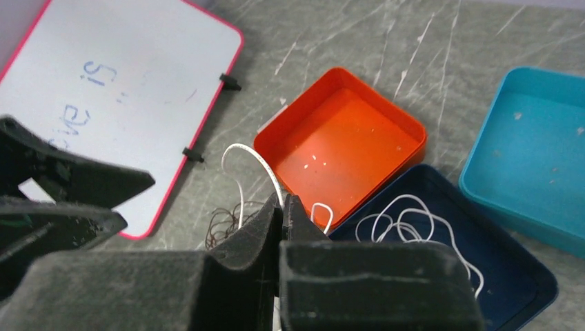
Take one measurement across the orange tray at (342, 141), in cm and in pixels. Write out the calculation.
True size ≈ 19.5 cm
Opposite edges: (289, 191), (389, 103)
Size in the image = √((389 - 289)² + (191 - 103)²) = 133 px
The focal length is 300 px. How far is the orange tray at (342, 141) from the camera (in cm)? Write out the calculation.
Depth = focal length × true size / size in the image = 300 × 19.5 / 133 = 44.0 cm
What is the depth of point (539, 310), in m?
0.272
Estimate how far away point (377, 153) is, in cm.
44.0
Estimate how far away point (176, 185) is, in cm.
54.1
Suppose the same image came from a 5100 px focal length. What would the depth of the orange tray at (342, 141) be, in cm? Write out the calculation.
Depth = focal length × true size / size in the image = 5100 × 19.5 / 133 = 747.7 cm
